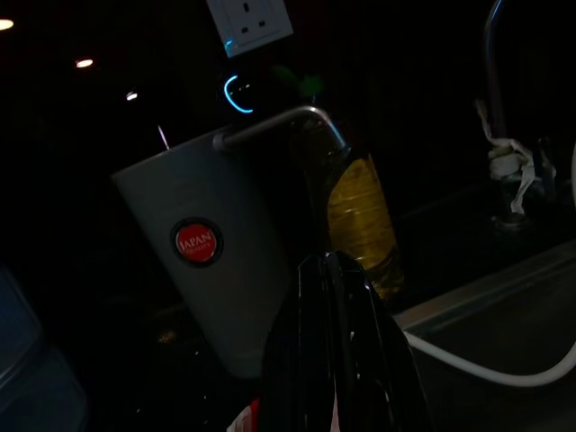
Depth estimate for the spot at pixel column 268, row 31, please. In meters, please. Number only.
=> 0.431
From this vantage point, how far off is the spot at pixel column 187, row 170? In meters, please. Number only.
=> 0.304
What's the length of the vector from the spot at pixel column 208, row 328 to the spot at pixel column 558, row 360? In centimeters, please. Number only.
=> 38.4
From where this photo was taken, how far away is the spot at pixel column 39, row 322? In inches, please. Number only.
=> 14.8
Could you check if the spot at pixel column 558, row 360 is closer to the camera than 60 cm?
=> Yes
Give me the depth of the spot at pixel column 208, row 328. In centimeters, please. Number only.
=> 35.9
